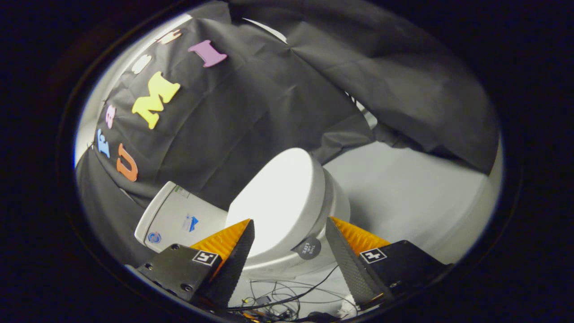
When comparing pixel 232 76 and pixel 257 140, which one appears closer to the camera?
pixel 232 76

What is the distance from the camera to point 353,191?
25.13 inches

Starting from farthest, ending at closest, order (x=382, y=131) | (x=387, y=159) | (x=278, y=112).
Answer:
(x=278, y=112) → (x=382, y=131) → (x=387, y=159)

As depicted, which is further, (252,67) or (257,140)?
(257,140)

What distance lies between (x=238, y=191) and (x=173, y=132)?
76.3 cm

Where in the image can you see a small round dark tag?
(308, 247)

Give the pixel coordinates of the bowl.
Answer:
(339,204)

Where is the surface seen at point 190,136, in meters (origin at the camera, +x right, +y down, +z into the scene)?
(-0.712, -0.213, 0.817)

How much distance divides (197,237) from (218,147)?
0.74 m

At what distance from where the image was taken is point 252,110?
888mm

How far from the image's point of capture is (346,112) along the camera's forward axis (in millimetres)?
869

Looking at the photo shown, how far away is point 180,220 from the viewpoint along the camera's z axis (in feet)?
1.20

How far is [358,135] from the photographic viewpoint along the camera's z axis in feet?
2.92

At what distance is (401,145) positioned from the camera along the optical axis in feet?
1.94

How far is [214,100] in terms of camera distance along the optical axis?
76.2 centimetres

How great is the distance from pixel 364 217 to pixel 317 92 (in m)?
0.83

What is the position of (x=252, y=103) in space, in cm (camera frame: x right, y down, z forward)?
(-25.5, -45.8, 86.0)

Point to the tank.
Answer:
(179, 220)

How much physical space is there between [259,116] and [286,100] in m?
0.22

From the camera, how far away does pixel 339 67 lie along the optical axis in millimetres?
455
